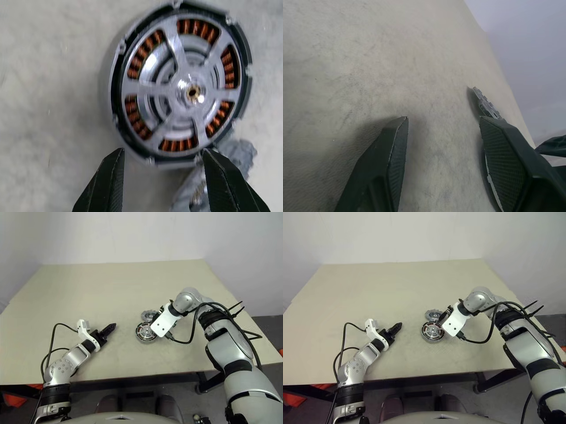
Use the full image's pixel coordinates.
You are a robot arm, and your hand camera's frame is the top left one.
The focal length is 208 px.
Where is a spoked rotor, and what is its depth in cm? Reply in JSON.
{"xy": [183, 94], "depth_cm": 11.5}
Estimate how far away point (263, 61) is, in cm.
15.5
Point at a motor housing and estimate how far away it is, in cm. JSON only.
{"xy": [120, 104], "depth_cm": 11.1}
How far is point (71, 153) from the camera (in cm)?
11.7
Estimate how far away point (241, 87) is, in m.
0.128
